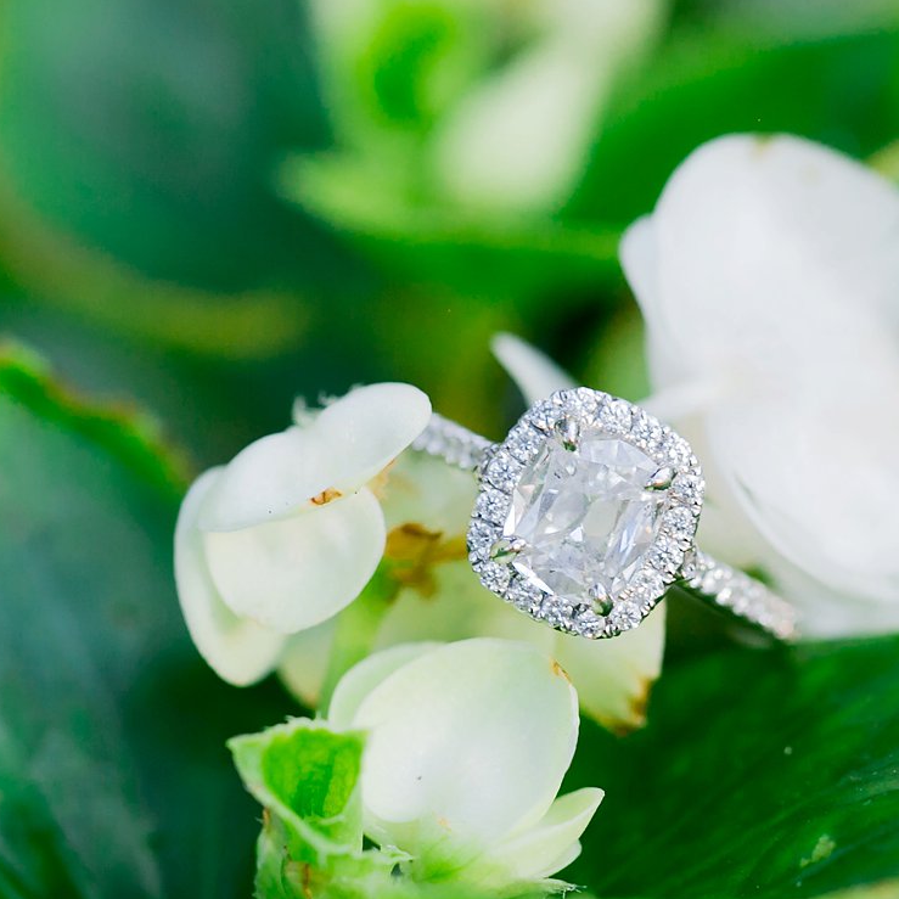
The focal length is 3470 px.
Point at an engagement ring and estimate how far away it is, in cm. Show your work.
Location: (595, 520)
Edge pixels: (426, 425), (794, 629)
Size in pixels = sqrt((794 - 426)^2 + (629 - 425)^2) = 421 px
Real size ≈ 1.9 cm
Distance from the camera = focal length * real size / size in pixels = 3470 * 1.9 / 421 = 15.7 cm
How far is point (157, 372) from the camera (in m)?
0.25
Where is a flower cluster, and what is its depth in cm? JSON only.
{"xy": [781, 503], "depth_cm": 15.8}
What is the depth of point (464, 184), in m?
0.20
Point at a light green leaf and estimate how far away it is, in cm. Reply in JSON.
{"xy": [816, 804], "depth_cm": 15.2}
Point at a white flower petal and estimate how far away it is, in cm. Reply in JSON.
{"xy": [812, 360], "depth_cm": 16.1}
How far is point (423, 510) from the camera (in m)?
0.16
